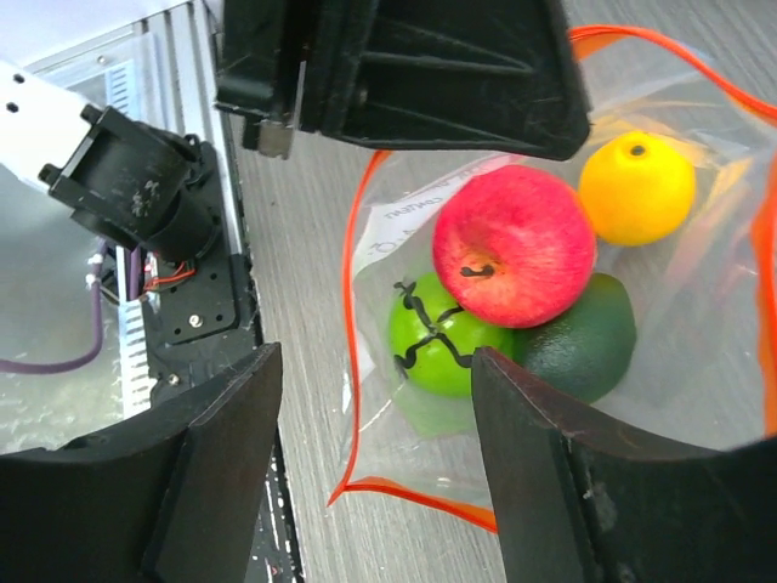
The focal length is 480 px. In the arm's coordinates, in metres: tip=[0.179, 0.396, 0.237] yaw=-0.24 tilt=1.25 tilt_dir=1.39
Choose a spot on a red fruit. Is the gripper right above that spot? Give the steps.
Red fruit: at (514, 243)
Spot straight below the gripper: (431, 427)
Gap right in the image ~ 0.053 m
Gap up in the image ~ 0.062 m
Image right, in the arm's axes = (cos(yaw), sin(yaw)) = (cos(-0.24), sin(-0.24)) = (0.971, -0.238)
Image up, in the arm's axes = (-sin(yaw), cos(yaw)) = (0.238, 0.971)
Move = gap right * image right + gap up * image up = 0.053 * (0.971, -0.238) + 0.062 * (0.238, 0.971) = (0.066, 0.048) m
Goal = tip + move = (0.179, 0.396) + (0.066, 0.048) = (0.245, 0.444) m
Distance to move = sqrt(0.066**2 + 0.048**2) = 0.082 m
Lined up (within 0.02 m)? 0.082 >= 0.02, so no
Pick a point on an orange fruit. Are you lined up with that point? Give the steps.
Orange fruit: at (637, 182)
Spot straight below the gripper: (431, 427)
Gap right in the image ~ 0.134 m
Gap up in the image ~ 0.124 m
Image right, in the arm's axes = (cos(yaw), sin(yaw)) = (cos(-0.24), sin(-0.24)) = (0.971, -0.238)
Image up, in the arm's axes = (-sin(yaw), cos(yaw)) = (0.238, 0.971)
Move = gap right * image right + gap up * image up = 0.134 * (0.971, -0.238) + 0.124 * (0.238, 0.971) = (0.160, 0.089) m
Goal = tip + move = (0.179, 0.396) + (0.160, 0.089) = (0.339, 0.485) m
Distance to move = sqrt(0.160**2 + 0.089**2) = 0.183 m
Lined up (within 0.02 m)? 0.183 >= 0.02, so no
